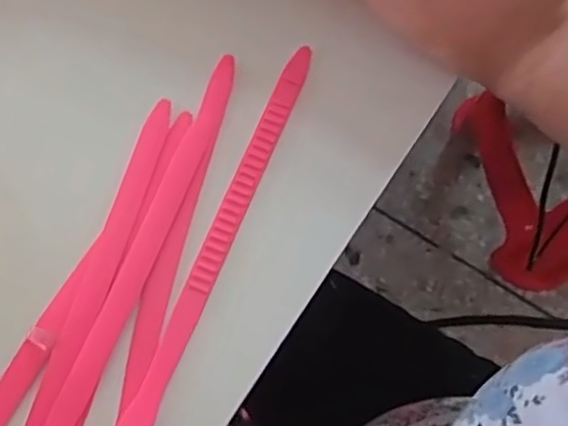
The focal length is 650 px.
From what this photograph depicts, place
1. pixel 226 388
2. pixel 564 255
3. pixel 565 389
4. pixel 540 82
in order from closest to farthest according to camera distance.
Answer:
1. pixel 565 389
2. pixel 226 388
3. pixel 540 82
4. pixel 564 255

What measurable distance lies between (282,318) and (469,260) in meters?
0.93

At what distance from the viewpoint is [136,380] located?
10.67 inches

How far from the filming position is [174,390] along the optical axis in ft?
0.89

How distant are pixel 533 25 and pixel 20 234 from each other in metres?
0.26

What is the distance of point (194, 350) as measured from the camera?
27.9 cm

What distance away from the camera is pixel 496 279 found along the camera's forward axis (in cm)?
114.5

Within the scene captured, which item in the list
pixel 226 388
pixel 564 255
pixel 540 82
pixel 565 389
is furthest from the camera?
pixel 564 255

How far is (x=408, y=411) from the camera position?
15.60 inches

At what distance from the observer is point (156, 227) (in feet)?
0.99

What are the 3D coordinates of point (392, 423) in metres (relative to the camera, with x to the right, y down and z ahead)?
(0.064, 0.125, 0.385)

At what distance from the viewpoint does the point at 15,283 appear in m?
0.32

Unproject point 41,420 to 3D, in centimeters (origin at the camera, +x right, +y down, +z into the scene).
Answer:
(-10.3, 8.8, 26.3)

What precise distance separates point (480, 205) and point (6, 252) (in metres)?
0.99

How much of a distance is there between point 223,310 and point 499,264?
37.09 inches

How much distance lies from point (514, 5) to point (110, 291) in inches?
8.45

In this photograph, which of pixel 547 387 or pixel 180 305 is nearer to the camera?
pixel 547 387

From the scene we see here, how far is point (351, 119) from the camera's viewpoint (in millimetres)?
331

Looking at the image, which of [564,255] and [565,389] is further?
[564,255]

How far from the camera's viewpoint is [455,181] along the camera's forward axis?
1186mm

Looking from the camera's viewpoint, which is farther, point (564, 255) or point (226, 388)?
point (564, 255)

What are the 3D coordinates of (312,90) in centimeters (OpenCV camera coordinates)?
(1.3, -5.9, 33.1)

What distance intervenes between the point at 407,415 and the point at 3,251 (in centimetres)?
25.1
